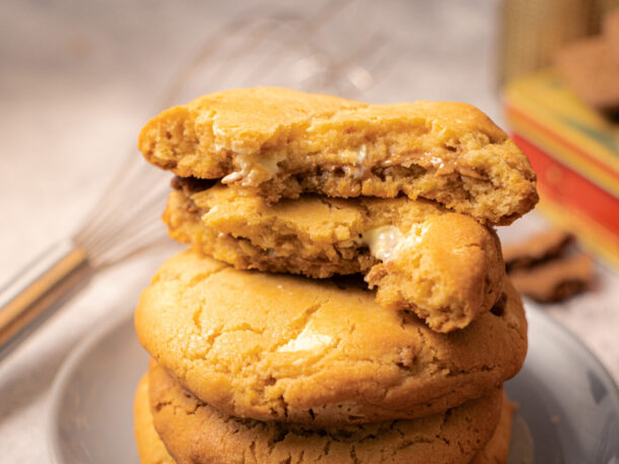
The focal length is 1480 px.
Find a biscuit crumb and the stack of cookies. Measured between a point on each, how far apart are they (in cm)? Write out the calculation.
Biscuit crumb: pixel (555, 279), depth ~ 46.7 cm
Stack of cookies: pixel (329, 316), depth ~ 34.6 cm
Gap in the image plane ~ 7.9 cm
Depth gap = 46.7 - 34.6 = 12.1 cm
Distance = sqrt(gap in the image plane**2 + depth gap**2) = sqrt(7.9**2 + 12.1**2) = 14.5 cm
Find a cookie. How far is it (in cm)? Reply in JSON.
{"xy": [343, 151], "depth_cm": 34.7}
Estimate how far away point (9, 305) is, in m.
0.427
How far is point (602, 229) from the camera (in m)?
0.489
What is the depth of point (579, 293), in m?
0.474
